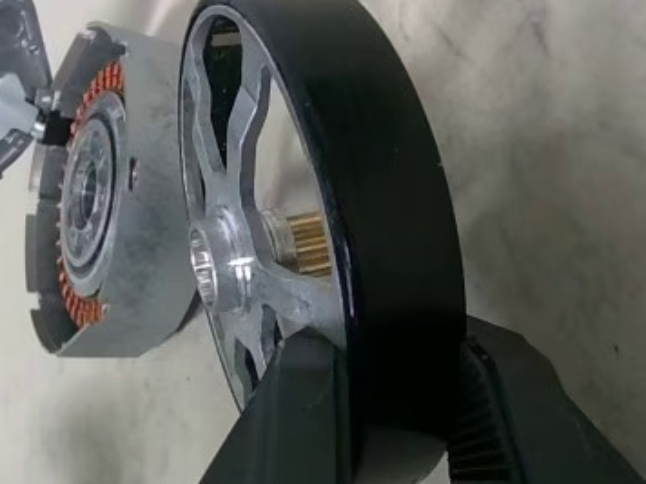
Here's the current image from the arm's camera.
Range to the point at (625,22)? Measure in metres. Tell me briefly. The depth of the point at (625,22) is 0.096 metres.
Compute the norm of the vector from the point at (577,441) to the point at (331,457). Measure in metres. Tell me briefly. The Euclidean distance from the point at (577,441) to the point at (331,457) measures 0.023 metres.
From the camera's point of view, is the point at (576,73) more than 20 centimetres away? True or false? false
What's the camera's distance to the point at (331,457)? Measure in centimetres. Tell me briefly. The point at (331,457) has a depth from the camera of 6.6 centimetres.
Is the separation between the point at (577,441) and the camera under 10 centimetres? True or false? true
